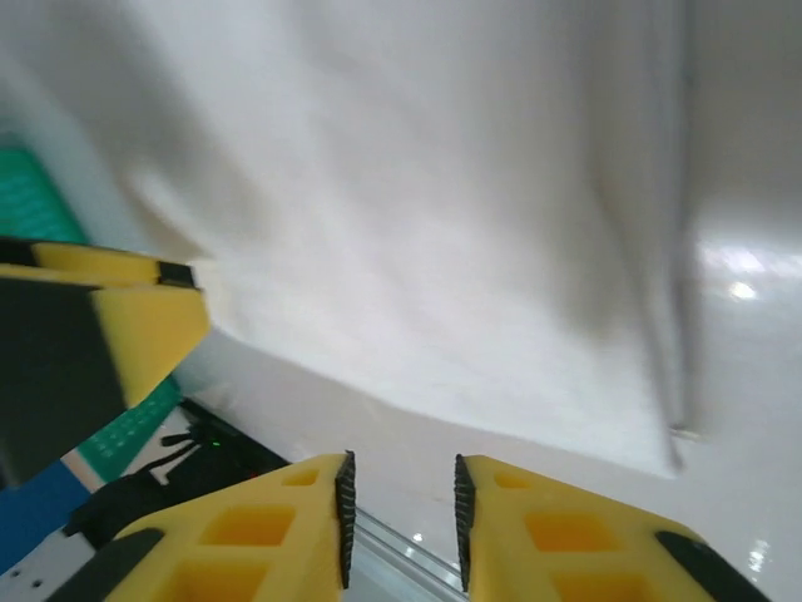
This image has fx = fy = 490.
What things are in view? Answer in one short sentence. A large white cloth on a shiny pale surface, yellow and black gripper parts, green objects, and some black cables are in view.
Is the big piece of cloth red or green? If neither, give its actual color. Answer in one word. White
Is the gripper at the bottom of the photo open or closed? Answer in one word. Open
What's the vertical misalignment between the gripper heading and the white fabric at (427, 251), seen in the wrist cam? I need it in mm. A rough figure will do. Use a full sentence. In gripper coordinates, the vertical delta from the gripper's pointing axis to the white fabric at (427, 251) is 15 millimeters up.
